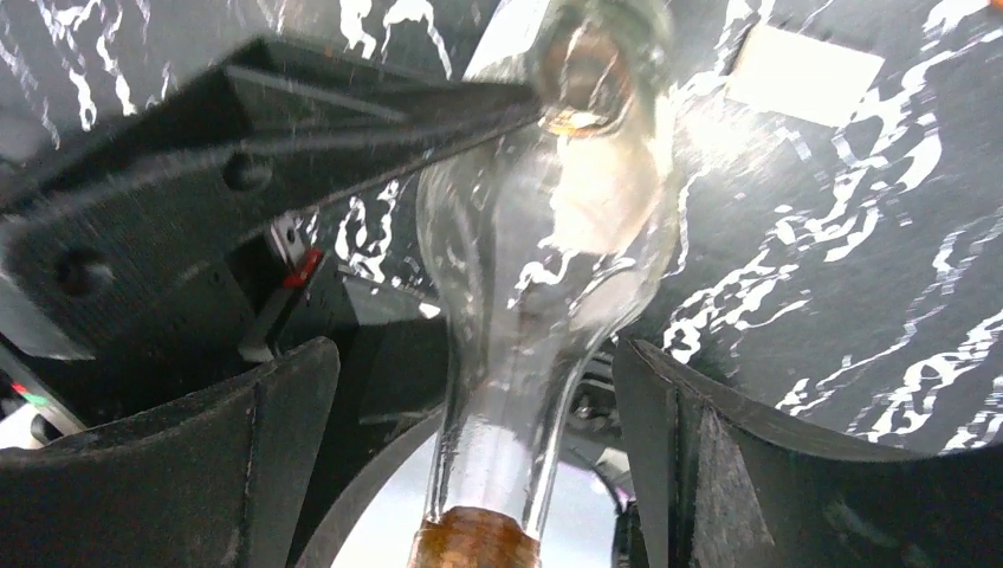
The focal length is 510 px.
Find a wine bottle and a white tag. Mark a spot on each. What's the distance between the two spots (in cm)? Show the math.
Wine bottle: pixel (532, 297), depth ≈ 12.9 cm
White tag: pixel (804, 73), depth ≈ 24.5 cm
Difference in the image plane ≈ 17.4 cm
Depth difference = 24.5 - 12.9 = 11.6 cm
Distance = √(difference in the image plane² + depth difference²) = √(17.4² + 11.6²) = 20.9 cm
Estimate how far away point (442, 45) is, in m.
0.28
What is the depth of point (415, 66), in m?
0.29
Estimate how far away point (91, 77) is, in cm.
34.1
